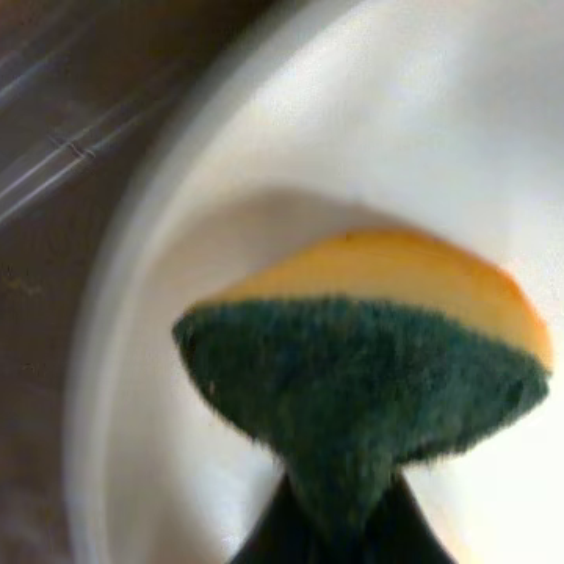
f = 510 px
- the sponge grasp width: 4.7cm.
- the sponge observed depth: 7.0cm.
